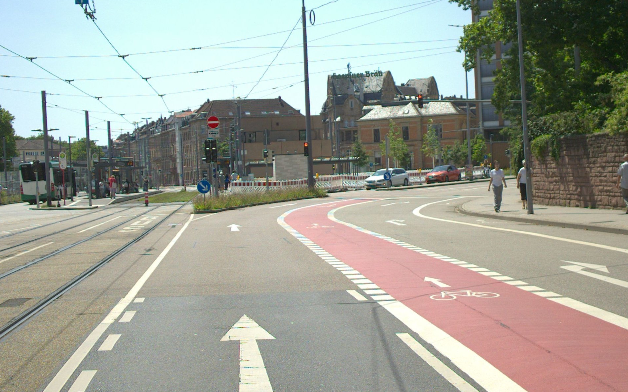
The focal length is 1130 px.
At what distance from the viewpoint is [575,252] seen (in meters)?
20.1

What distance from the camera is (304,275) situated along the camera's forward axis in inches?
665

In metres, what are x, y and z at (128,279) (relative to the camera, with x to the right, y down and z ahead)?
(-2.80, 1.26, 17.03)

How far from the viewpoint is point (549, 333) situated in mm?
10223

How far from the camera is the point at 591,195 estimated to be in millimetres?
37244

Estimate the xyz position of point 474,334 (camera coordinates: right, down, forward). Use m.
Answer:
(1.45, 1.25, 10.22)

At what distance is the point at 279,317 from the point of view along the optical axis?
470 inches

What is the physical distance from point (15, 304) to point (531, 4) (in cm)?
2951

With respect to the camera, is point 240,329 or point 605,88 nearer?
point 240,329

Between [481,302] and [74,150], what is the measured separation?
66476mm

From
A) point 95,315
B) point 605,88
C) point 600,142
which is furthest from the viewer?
point 605,88

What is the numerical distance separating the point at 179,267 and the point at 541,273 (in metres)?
6.33

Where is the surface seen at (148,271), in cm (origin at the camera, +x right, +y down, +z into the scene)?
(-271, 122, 1849)

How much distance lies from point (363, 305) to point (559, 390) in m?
5.33

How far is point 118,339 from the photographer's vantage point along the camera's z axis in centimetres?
1059

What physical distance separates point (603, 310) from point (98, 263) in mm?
11329

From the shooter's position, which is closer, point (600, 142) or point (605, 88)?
point (600, 142)

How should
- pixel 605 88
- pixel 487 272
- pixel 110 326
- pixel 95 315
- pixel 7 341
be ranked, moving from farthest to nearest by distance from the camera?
pixel 605 88
pixel 487 272
pixel 95 315
pixel 110 326
pixel 7 341

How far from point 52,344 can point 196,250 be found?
1345 cm

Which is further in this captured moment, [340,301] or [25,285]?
[25,285]

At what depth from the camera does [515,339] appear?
10.0 metres

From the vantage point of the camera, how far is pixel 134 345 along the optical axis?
1018 cm

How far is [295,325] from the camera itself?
11253 millimetres
